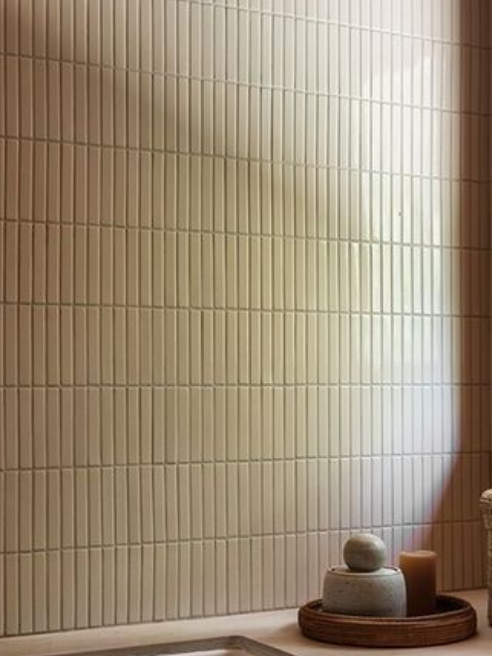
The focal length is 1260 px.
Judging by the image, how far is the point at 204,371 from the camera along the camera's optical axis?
2258 millimetres

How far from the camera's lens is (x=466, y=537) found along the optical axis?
2517 mm

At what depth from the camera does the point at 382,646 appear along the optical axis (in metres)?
2.01

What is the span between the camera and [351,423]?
7.87ft

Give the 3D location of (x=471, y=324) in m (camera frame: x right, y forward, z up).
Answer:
(0.46, 2.55, 0.01)

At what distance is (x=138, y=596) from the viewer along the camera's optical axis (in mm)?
2199

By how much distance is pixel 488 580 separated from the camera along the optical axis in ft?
7.23

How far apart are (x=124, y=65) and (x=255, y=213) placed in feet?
1.15

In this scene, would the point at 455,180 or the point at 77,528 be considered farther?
the point at 455,180

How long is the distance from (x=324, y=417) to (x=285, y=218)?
38 centimetres

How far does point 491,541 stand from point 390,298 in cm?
52

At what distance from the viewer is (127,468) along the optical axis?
219 centimetres

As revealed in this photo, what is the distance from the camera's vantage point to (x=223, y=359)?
89.6 inches

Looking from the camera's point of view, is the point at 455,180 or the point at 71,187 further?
the point at 455,180

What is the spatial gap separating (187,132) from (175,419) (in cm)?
51

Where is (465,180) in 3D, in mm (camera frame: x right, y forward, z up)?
(444, 2558, 300)

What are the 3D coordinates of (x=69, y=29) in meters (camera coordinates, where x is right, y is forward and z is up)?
(-0.30, 2.18, 0.51)

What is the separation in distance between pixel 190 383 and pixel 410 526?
0.55 meters

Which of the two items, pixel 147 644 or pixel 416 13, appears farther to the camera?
pixel 416 13

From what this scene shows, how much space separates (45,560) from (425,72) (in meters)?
1.20

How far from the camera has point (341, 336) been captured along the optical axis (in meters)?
2.40
